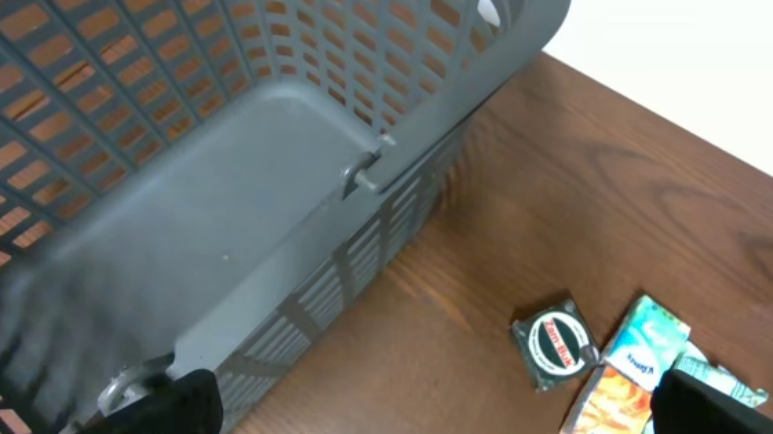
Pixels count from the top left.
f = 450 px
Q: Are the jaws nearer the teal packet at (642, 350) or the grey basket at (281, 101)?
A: teal packet
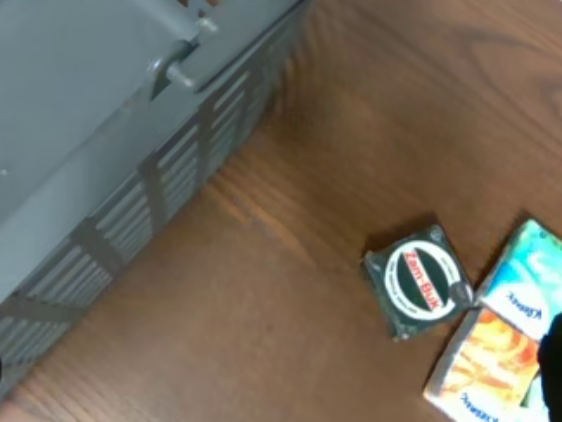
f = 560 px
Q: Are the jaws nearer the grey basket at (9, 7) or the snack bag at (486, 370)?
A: snack bag
